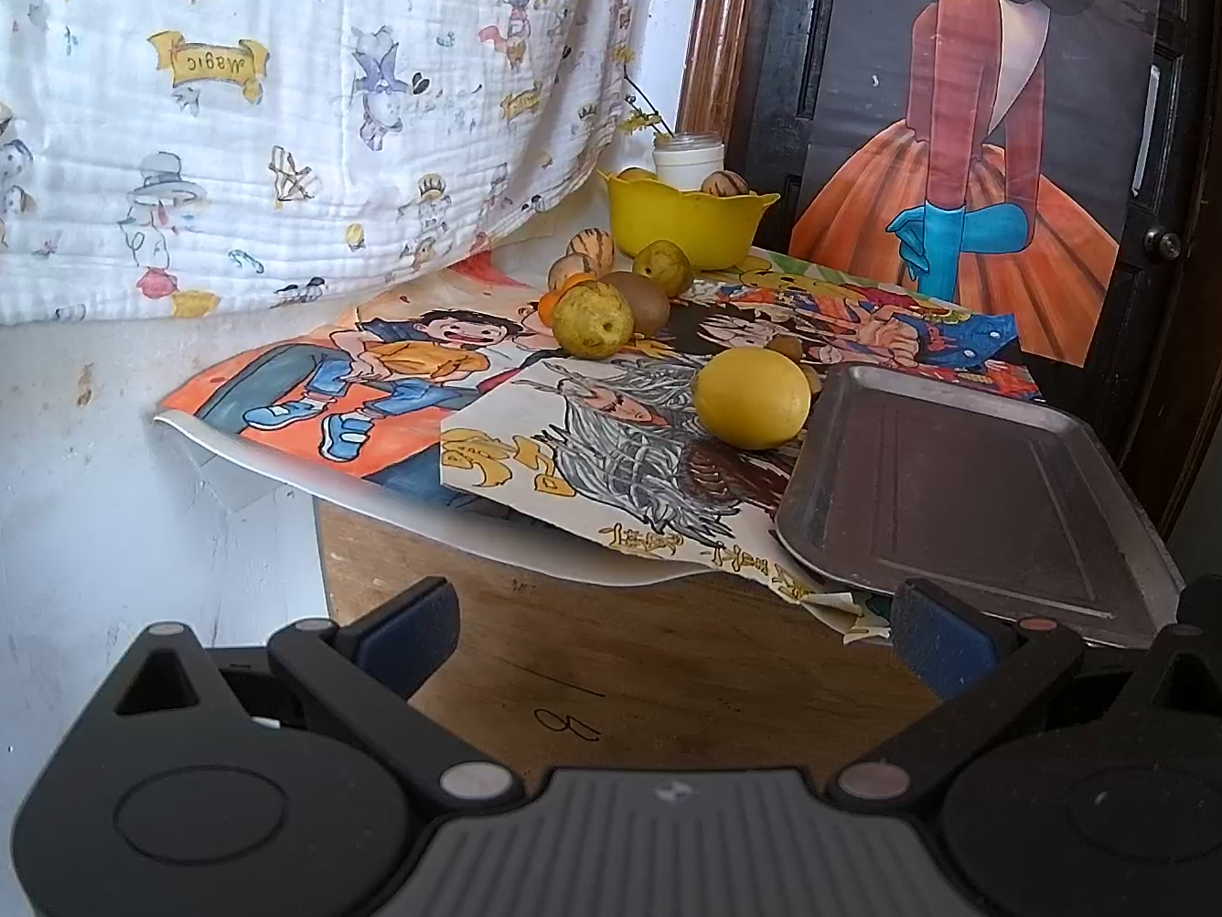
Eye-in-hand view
Does the metal tray at x=1002, y=501 have to move left or right to be centred horizontally in the picture?
Answer: Left
The metal tray at x=1002, y=501 doesn't move. Which way, right or left, does the yellow bowl at x=707, y=228 need to travel in the image to reach it?
Answer: Right
Considering the location of the large yellow fruit at x=753, y=397, what displacement along the camera's left/right, up/down and forward/back would the yellow bowl at x=707, y=228 need to reach it? A rough figure will do.
Answer: 0 centimeters right, 20 centimeters down, 39 centimeters back
Does the width of the large yellow fruit at x=753, y=397 exceed 10 centimeters?
Answer: No
to bring the metal tray at x=1002, y=501 to the yellow bowl at x=707, y=228, closer to camera or farther from camera?
Answer: Farther
Up or down in the image: which way must the metal tray at x=1002, y=501 move to reach the yellow bowl at x=707, y=228?
Answer: Up
